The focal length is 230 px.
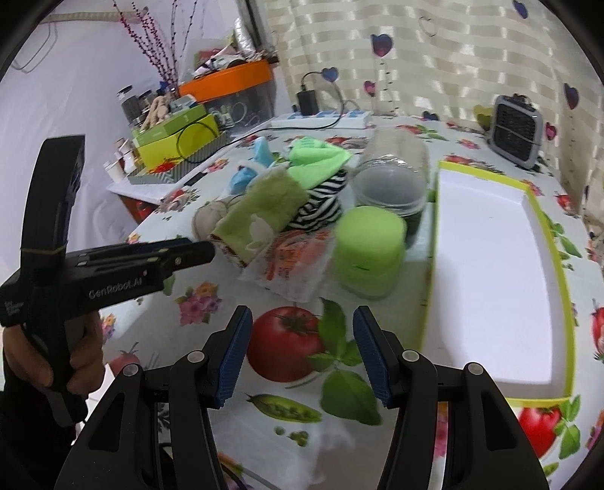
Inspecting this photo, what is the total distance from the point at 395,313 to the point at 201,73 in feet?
2.376

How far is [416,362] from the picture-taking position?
0.227 ft

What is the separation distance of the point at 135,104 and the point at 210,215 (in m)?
0.974

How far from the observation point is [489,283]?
0.534ft

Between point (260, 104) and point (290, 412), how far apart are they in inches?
30.93

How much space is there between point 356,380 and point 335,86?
2.174 ft

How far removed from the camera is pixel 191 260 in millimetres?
164

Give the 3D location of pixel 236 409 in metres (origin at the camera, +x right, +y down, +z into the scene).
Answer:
(-0.049, 0.119, 0.143)

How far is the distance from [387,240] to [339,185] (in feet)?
0.518

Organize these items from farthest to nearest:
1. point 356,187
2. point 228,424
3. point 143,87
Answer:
point 143,87, point 356,187, point 228,424

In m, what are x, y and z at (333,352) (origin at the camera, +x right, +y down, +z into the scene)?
(0.025, 0.075, 0.163)

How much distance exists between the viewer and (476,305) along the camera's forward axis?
0.154m

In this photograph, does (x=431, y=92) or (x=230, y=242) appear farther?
(x=431, y=92)

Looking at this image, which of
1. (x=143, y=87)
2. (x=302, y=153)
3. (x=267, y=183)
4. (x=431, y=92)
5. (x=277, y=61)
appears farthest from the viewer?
(x=143, y=87)

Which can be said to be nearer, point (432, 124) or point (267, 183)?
point (267, 183)

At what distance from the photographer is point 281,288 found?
204 millimetres

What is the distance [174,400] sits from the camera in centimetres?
5.2

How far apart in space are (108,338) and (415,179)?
1.293 feet

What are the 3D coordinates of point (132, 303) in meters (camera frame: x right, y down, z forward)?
(-0.217, 0.066, 0.238)

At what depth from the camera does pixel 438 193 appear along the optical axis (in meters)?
0.218

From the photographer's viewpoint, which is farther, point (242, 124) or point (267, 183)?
point (242, 124)

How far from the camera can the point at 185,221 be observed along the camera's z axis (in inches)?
13.16

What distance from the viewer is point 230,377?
0.077 m
